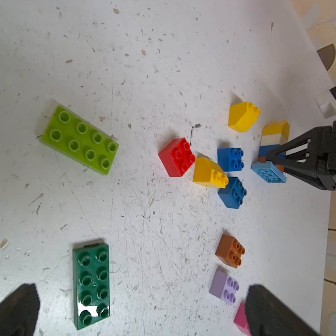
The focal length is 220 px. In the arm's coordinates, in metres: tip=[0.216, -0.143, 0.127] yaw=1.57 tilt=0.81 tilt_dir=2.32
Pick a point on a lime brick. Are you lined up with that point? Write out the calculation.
Lime brick: at (79, 139)
Going straight down, the gripper lands at: (60, 242)
Error right in the picture ≈ 0.010 m
Error up in the picture ≈ 0.083 m
Picture right, in the arm's axes = (cos(yaw), sin(yaw)) = (cos(1.57), sin(1.57)) = (0.001, 1.000)
Picture up, in the arm's axes = (-sin(yaw), cos(yaw)) = (-1.000, 0.001)
Move = error right × picture right + error up × picture up = 0.010 × (0.001, 1.000) + 0.083 × (-1.000, 0.001) = (-0.083, 0.010) m
New position = tip + move = (0.216, -0.143) + (-0.083, 0.010) = (0.133, -0.133) m
Distance to move = √((-0.083)² + 0.010²) = 0.084 m
Lined up (within 0.02 m)? 0.084 ≥ 0.02, so no
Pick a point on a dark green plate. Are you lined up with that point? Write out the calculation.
Dark green plate: at (92, 285)
Going straight down, the gripper lands at: (60, 242)
Error right in the picture ≈ 0.025 m
Error up in the picture ≈ -0.037 m
Picture right, in the arm's axes = (cos(yaw), sin(yaw)) = (cos(1.57), sin(1.57)) = (0.001, 1.000)
Picture up, in the arm's axes = (-sin(yaw), cos(yaw)) = (-1.000, 0.001)
Move = error right × picture right + error up × picture up = 0.025 × (0.001, 1.000) + (-0.037) × (-1.000, 0.001) = (0.037, 0.025) m
New position = tip + move = (0.216, -0.143) + (0.037, 0.025) = (0.253, -0.118) m
Distance to move = √(0.037² + 0.025²) = 0.045 m
Lined up (within 0.02 m)? 0.045 ≥ 0.02, so no
